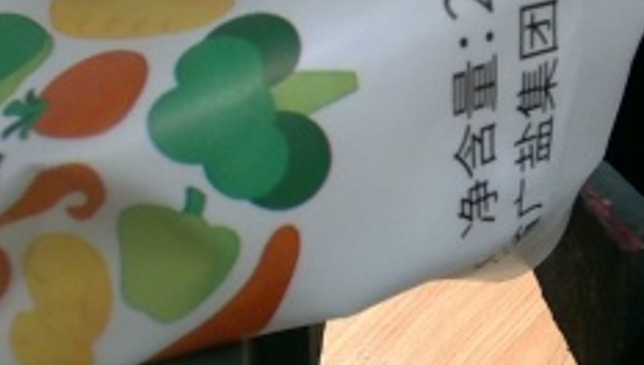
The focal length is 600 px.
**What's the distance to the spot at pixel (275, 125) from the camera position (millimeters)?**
57

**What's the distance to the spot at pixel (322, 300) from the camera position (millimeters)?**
65

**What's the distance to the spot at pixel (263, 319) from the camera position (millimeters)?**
64

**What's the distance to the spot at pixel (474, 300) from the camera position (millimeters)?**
294

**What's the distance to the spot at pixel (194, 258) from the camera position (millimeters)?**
61

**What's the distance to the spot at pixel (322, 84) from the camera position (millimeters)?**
57

